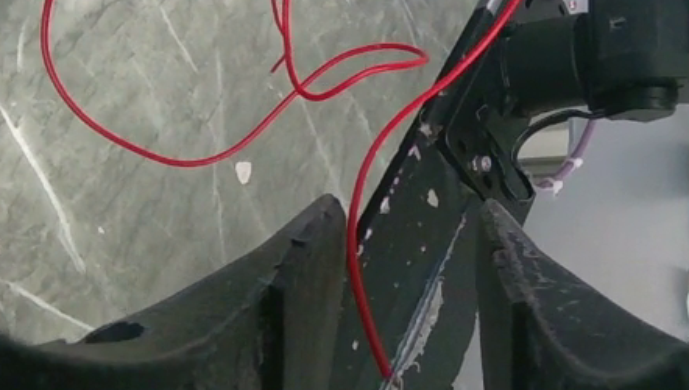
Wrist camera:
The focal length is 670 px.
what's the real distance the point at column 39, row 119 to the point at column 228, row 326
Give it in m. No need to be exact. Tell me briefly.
Estimated: 0.21m.

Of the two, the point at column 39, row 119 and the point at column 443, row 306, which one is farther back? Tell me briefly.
Probably the point at column 443, row 306.

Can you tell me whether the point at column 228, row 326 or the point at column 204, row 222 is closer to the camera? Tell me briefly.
Closer: the point at column 228, row 326

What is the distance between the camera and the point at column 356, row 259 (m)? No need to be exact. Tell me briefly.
Somewhere near 0.36m.

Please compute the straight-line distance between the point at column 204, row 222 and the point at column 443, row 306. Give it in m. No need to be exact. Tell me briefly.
Roughly 0.17m.

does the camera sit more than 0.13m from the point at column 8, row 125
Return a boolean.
true

